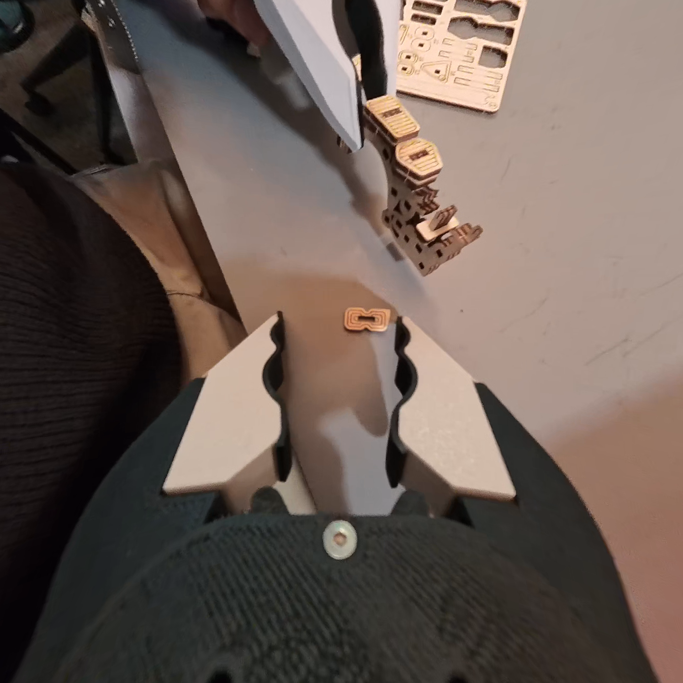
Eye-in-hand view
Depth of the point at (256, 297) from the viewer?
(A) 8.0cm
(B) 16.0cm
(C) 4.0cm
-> (B)
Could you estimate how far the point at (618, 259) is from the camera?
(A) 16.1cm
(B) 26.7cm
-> (A)
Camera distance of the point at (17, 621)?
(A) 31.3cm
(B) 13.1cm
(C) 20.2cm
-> (B)
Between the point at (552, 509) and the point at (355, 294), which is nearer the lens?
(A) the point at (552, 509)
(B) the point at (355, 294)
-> (A)
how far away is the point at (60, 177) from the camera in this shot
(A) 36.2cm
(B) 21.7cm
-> (B)
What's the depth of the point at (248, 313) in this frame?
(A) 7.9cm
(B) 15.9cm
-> (B)
